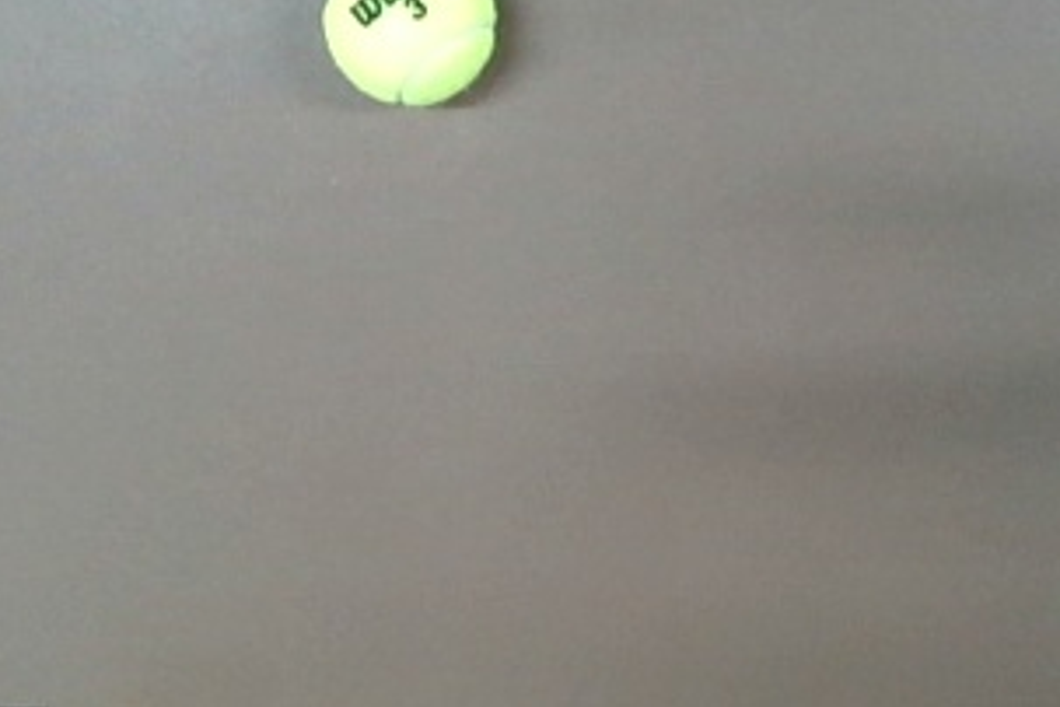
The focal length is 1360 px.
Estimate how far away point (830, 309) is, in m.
0.598
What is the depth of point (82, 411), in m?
0.614
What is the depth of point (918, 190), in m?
0.588
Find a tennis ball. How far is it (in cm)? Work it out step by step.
Position in the image: (411, 12)
Opposite edges: (323, 21), (495, 21)
Size in the image = 495 - 323 = 172 px
Real size ≈ 6.7 cm
Distance from the camera = focal length * real size / size in the image = 1360 * 6.7 / 172 = 53.0 cm
